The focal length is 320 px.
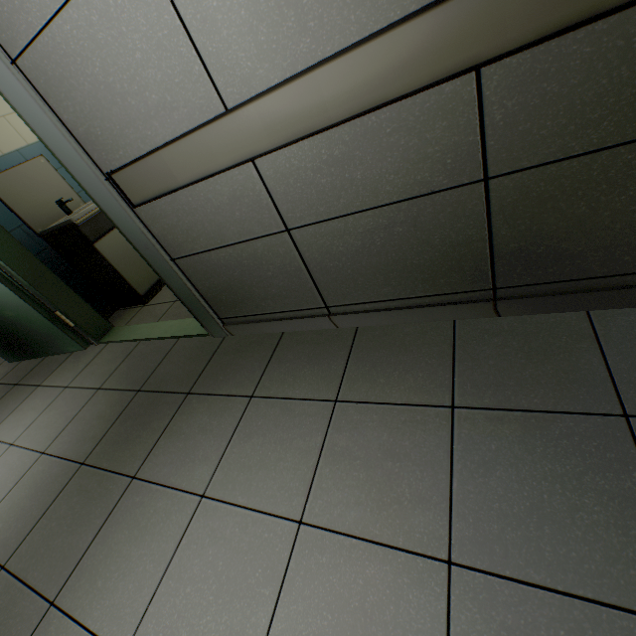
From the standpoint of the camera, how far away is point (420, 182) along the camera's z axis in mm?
1152

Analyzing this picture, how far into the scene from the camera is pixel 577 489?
91 cm

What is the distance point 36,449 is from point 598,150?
331 centimetres

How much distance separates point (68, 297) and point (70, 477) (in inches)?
66.7

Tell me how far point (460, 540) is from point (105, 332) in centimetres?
332

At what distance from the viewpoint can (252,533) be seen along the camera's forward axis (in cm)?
118

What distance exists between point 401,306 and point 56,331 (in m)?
3.07

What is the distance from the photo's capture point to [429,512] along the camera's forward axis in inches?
39.8

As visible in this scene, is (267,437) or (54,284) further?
(54,284)

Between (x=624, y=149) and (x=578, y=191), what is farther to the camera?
(x=578, y=191)

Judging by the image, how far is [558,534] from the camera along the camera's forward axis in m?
0.86

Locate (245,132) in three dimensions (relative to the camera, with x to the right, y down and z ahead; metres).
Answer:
(-0.26, -0.68, 1.17)

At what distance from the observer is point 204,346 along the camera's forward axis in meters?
2.27

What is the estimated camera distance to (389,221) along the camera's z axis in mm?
1295

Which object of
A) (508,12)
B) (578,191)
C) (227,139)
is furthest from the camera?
(227,139)

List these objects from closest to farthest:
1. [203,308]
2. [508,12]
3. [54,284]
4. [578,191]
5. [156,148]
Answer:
1. [508,12]
2. [578,191]
3. [156,148]
4. [203,308]
5. [54,284]

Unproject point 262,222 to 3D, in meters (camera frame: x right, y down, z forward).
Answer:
(-0.26, -0.45, 1.48)

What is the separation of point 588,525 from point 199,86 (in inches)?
71.8

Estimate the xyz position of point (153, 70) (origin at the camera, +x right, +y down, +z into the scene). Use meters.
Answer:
(-0.59, -0.90, 1.15)

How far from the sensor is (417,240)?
132cm

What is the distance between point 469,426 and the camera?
3.78ft

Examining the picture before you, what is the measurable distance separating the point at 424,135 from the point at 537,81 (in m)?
0.31
